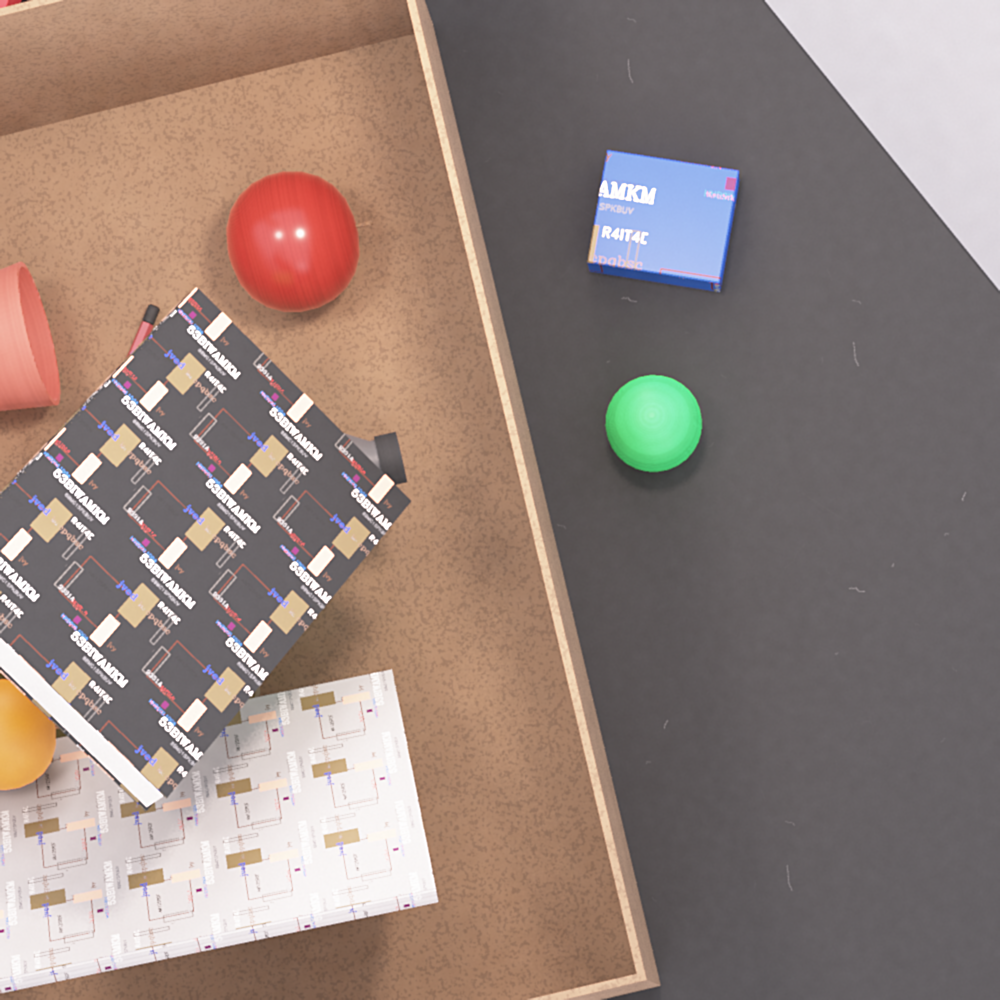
Where along the depth axis is the ball at (653,423), counting from the camera in feet? Just the number.
6.7
What depth does the camera see the box at (663,221) at in feet? Just the number.
6.8
Less than 3 feet from the camera: is that where the book at (177,546) is?
no
quick q: the point at (697,603) farther from cam than the point at (954,186)?
no
